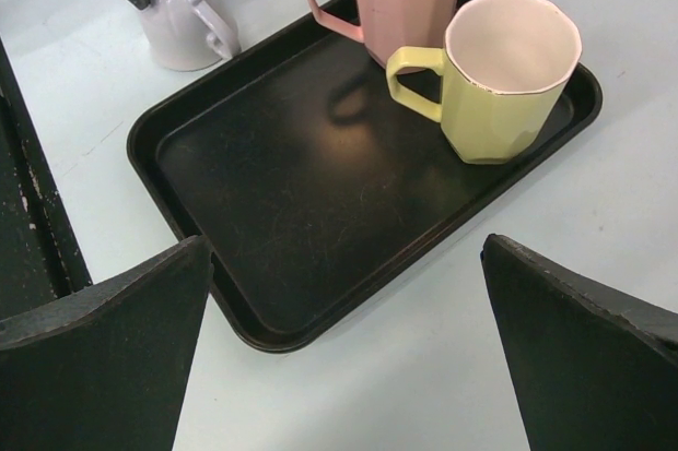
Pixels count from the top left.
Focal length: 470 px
[request] To get the mug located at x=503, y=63 out of the picture by the longest sideways route, do I slide it right or left?
[reply] left
[request] To bring the mug within the gripper's grasp, should the gripper travel toward the camera image's left side?
[reply] no
